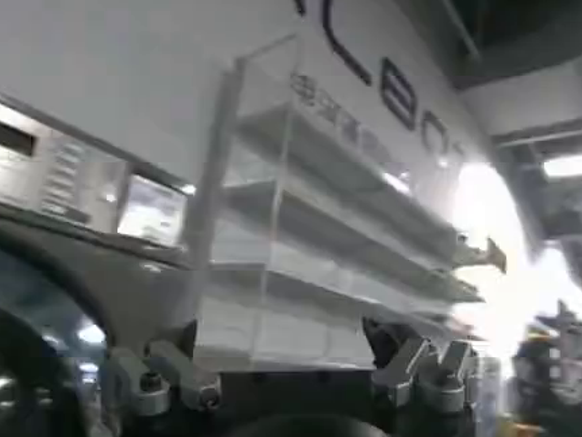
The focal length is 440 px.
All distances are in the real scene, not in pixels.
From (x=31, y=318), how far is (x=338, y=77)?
6.815ft

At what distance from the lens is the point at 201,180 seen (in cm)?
161.6

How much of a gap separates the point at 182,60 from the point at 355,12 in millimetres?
1271

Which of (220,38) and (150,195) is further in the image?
(220,38)

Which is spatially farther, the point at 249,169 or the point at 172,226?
the point at 249,169

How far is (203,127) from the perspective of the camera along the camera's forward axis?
163.1cm

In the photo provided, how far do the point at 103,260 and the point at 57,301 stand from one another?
0.070 metres

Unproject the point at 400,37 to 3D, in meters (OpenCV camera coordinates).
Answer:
(0.687, -1.142, 2.837)

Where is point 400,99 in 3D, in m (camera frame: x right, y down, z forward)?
(0.674, -0.736, 2.788)

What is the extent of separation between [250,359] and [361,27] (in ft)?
6.258

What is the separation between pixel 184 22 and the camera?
1.585 m

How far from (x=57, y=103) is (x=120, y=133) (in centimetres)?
20.6

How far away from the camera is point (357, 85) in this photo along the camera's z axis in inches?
95.63

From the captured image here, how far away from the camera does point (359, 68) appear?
8.071 feet

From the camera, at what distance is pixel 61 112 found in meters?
1.249

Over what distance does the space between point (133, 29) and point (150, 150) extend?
404 millimetres

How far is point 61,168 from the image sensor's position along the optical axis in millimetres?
487

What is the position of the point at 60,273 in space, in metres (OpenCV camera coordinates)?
(-0.266, 0.064, 0.487)

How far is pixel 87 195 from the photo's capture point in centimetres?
51.1

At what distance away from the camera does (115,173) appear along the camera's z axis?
54.4 centimetres
